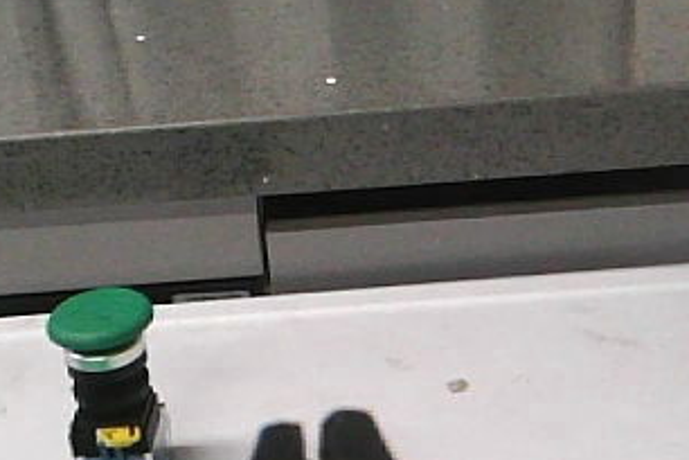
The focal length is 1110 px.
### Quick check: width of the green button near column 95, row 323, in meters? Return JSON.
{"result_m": 0.036}

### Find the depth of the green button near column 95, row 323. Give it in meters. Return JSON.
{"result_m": 0.392}

